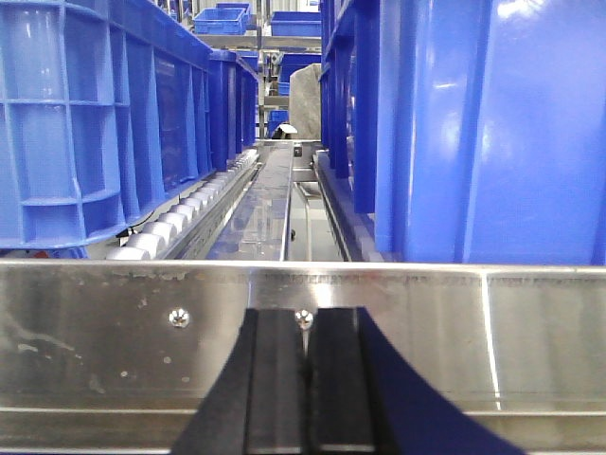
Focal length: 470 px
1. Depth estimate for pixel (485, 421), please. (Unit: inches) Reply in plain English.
Somewhere near 8.6 in.
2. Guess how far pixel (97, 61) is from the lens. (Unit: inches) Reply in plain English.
11.4 in or so.
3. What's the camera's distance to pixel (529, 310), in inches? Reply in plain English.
I'd estimate 9.2 in.
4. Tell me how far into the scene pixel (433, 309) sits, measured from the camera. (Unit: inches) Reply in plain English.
9.2 in.
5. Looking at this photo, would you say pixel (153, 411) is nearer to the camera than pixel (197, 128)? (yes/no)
Yes.
